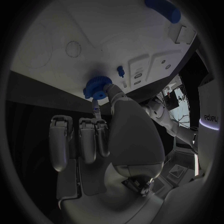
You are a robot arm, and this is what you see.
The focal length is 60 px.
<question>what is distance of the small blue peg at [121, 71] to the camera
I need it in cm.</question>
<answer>roughly 13cm</answer>
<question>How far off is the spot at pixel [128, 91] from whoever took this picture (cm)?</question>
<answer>roughly 28cm</answer>
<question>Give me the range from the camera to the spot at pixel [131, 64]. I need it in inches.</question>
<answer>roughly 5in</answer>
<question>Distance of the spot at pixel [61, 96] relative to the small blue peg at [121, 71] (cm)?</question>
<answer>roughly 17cm</answer>
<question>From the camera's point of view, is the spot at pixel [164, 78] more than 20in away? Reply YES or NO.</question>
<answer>NO</answer>
